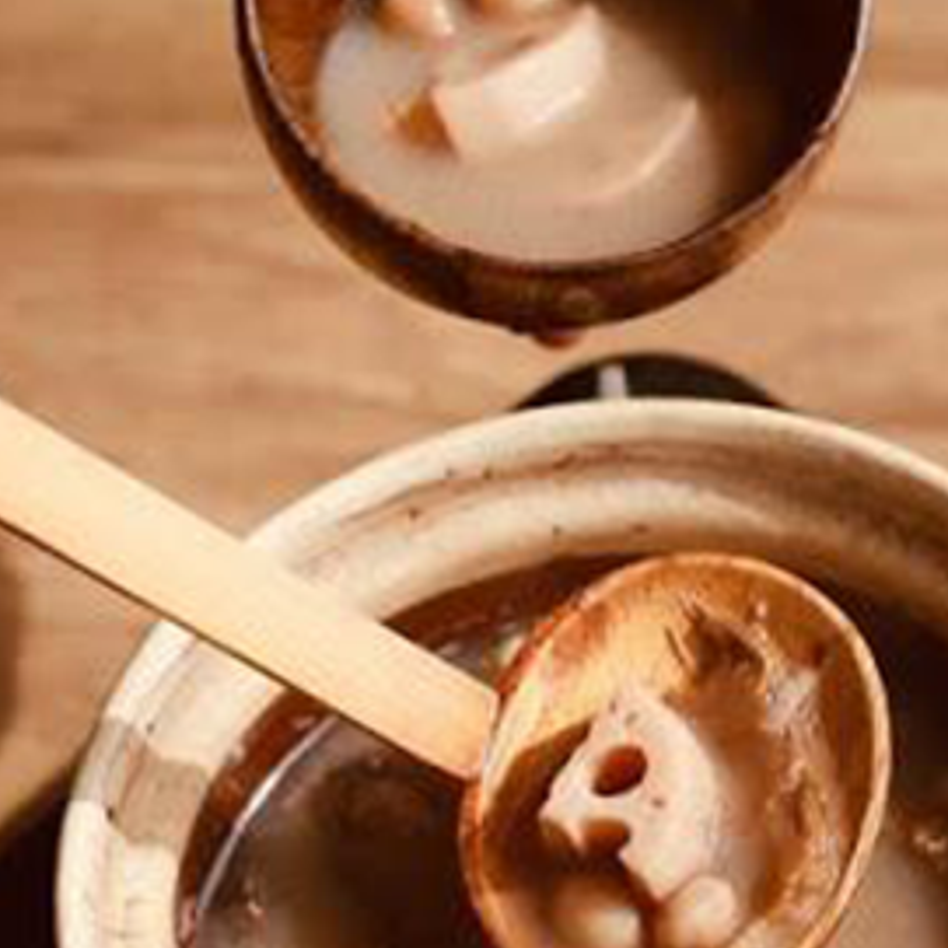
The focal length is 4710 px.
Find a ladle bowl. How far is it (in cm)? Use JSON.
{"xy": [669, 666], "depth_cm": 81.9}
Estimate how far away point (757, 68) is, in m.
0.901
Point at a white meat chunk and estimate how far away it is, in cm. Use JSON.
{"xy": [638, 795], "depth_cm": 79.5}
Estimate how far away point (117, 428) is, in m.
1.003
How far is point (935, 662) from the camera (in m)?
0.832
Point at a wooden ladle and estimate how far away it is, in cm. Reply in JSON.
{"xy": [285, 599], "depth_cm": 78.9}
